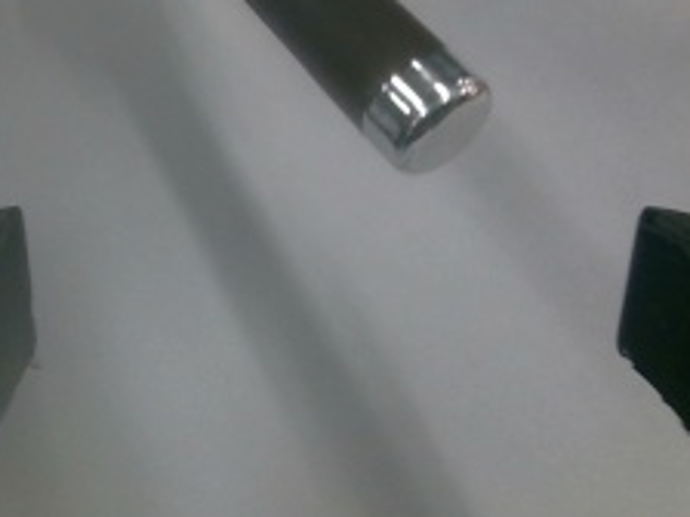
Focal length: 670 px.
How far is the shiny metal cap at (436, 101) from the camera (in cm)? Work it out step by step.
Actual span ~ 1.7 cm
Endpoints: (385, 153), (467, 71)
Span in pixels = sqrt((467 - 385)**2 + (153 - 71)**2) = 116 px
Depth = focal length * actual span / span in pixels = 670 * 1.7 / 116 = 9.8 cm
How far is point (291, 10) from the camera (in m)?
0.11
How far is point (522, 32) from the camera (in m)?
0.22
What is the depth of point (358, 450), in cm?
16.2
